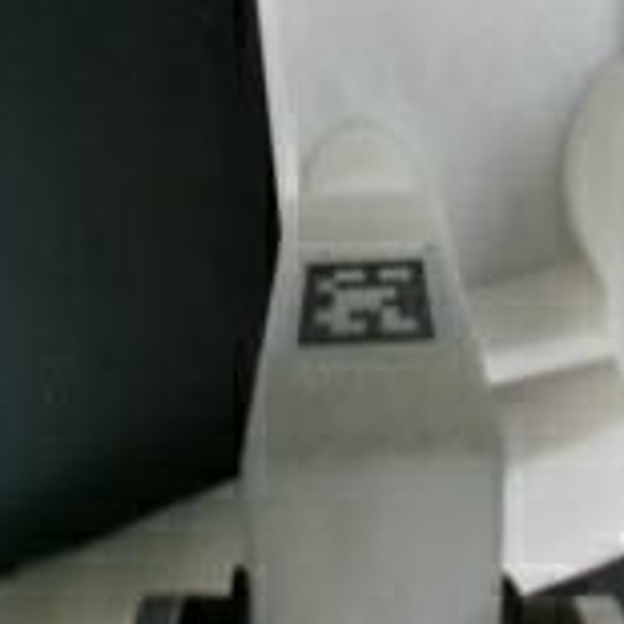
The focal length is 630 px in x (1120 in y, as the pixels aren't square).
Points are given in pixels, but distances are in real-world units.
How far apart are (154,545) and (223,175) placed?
62 mm

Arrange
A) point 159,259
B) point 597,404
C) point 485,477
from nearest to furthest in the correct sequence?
1. point 485,477
2. point 597,404
3. point 159,259

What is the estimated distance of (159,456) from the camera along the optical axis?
18.4cm

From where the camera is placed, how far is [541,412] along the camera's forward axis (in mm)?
150

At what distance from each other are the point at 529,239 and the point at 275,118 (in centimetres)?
7.6

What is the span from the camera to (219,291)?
0.173 metres

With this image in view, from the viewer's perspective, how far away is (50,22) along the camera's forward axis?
15.9 cm

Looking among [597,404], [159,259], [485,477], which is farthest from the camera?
[159,259]

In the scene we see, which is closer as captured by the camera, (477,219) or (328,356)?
(328,356)

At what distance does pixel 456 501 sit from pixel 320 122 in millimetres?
99

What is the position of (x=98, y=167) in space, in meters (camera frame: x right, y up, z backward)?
(-0.055, 0.021, -0.166)

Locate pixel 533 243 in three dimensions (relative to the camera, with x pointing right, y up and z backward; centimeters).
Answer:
(5.9, 1.0, -16.9)

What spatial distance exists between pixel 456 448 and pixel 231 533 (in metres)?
0.110

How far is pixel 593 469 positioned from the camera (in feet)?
0.496

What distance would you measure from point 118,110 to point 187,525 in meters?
0.066

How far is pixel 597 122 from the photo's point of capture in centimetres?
15.0

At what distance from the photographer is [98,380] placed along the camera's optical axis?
0.179 m

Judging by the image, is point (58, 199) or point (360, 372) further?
point (58, 199)

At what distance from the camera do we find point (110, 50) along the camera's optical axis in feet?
0.525

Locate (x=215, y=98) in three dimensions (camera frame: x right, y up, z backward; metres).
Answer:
(-0.024, 0.030, -0.162)

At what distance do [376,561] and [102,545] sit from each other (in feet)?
0.437

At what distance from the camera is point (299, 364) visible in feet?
0.268
